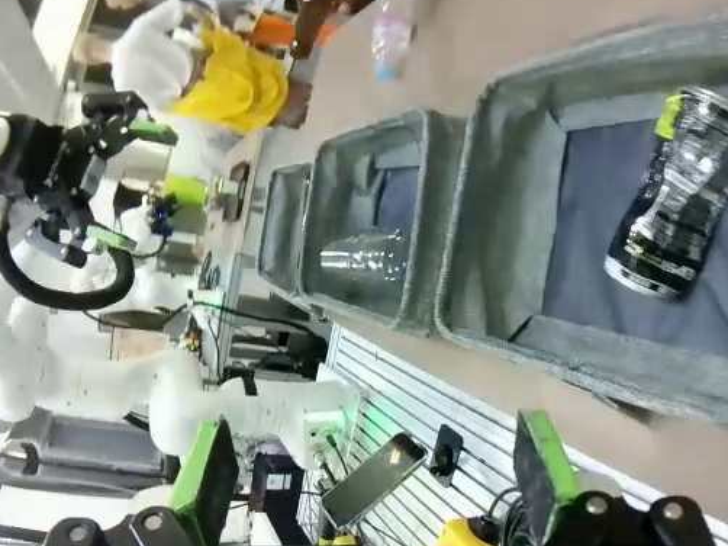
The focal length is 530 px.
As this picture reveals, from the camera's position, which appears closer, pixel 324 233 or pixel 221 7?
pixel 324 233

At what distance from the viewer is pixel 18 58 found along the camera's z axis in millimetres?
3392

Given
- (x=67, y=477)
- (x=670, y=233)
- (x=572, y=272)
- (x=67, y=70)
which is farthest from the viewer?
(x=67, y=70)

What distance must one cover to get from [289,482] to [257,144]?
5.154 ft

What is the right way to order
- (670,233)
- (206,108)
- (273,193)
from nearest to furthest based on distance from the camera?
1. (670,233)
2. (273,193)
3. (206,108)

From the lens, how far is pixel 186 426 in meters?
0.929

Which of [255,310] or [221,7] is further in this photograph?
[255,310]

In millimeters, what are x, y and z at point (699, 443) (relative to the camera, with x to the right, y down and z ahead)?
(213, 106, 274)

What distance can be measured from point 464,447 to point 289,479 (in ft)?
5.735

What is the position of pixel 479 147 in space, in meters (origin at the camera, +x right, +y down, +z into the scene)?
(0.096, -0.105, 0.425)

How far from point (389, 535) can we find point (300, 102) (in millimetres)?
2296

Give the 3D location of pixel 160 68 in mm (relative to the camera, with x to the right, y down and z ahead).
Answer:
(-946, -956, 2207)

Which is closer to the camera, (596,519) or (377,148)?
(596,519)

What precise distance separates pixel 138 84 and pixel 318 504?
2.044 m

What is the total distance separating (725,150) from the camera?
24.9cm

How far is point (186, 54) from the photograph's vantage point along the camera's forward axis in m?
2.255

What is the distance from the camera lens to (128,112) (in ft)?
1.285

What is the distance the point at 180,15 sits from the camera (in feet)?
7.409

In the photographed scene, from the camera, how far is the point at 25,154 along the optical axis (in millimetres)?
362

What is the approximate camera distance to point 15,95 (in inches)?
140.17

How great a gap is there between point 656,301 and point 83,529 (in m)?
0.350

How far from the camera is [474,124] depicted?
0.418 m

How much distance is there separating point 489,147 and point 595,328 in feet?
0.573
